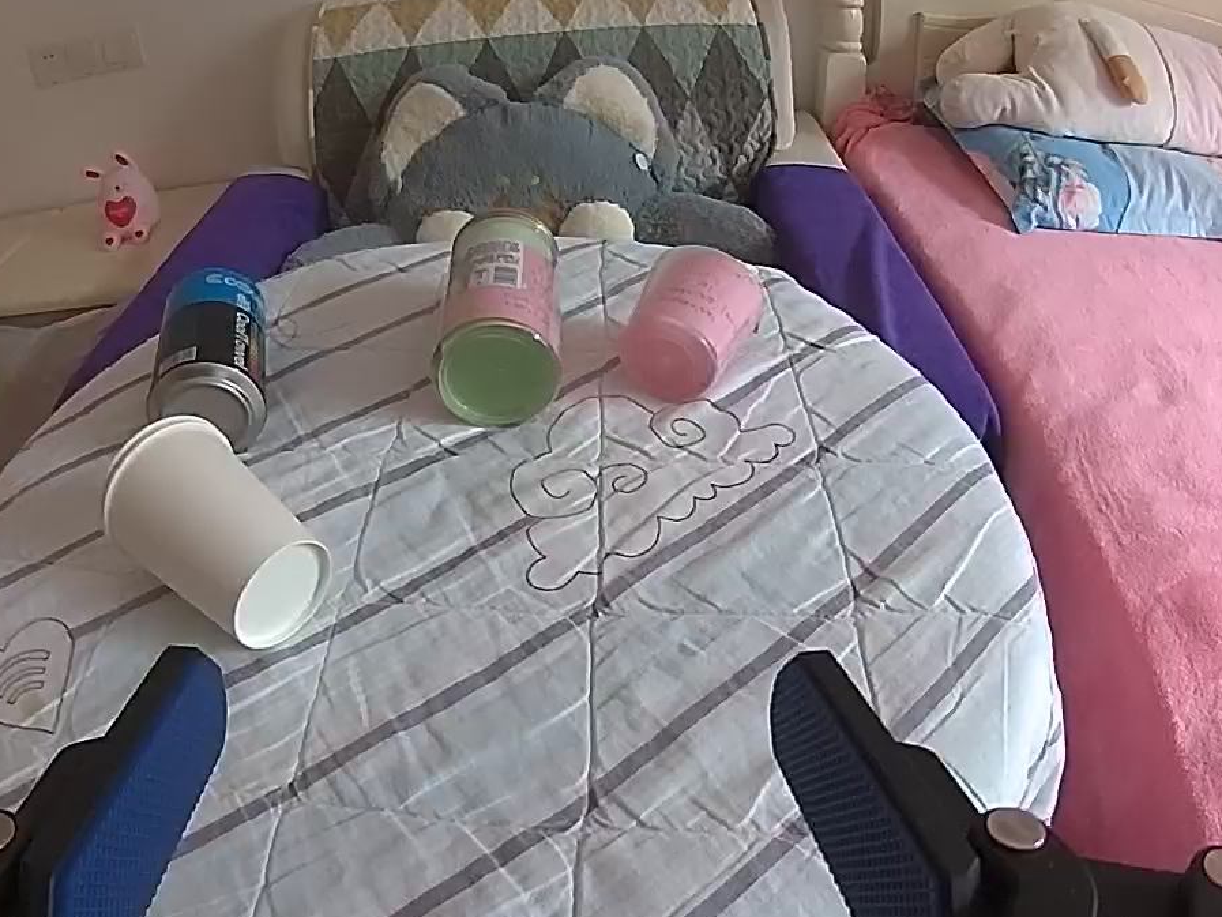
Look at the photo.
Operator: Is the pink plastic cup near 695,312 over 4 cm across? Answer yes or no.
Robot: Yes.
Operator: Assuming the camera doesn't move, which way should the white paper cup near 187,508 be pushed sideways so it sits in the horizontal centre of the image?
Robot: Right.
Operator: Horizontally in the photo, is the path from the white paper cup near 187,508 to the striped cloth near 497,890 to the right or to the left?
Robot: Right.
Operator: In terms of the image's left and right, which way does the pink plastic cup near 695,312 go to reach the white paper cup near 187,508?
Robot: Left.
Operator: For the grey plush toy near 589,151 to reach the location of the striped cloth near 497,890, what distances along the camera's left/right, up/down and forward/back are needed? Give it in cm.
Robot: Left 11.7 cm, down 50.7 cm and back 75.1 cm.
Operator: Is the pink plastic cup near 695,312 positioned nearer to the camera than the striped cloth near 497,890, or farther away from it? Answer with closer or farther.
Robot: Farther.
